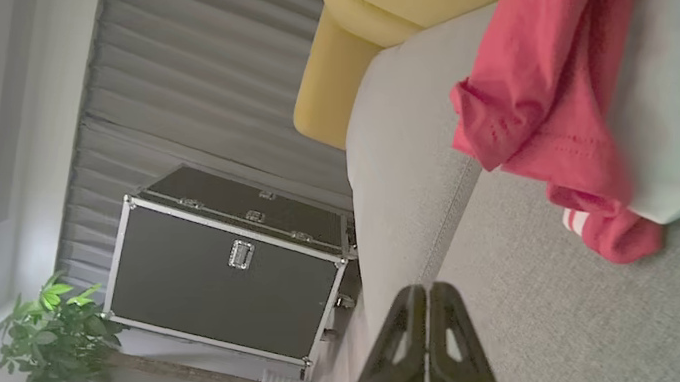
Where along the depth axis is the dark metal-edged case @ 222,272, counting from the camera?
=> The distance between the lens and the dark metal-edged case @ 222,272 is 9.2 ft.
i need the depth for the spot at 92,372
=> The spot at 92,372 lies at roughly 10.6 ft from the camera.
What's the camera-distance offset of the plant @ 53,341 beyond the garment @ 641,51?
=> The front-to-back separation from the garment @ 641,51 back to the plant @ 53,341 is 9.7 ft.
